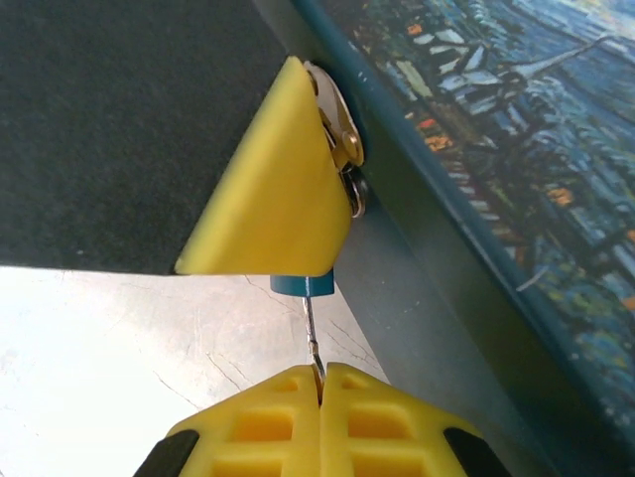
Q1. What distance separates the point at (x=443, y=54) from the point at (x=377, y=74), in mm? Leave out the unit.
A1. 14

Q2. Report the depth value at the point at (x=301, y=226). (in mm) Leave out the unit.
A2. 67

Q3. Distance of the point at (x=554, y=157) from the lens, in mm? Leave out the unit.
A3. 61

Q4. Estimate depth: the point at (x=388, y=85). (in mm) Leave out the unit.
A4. 69

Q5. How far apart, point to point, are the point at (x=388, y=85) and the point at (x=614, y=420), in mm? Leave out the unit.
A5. 58

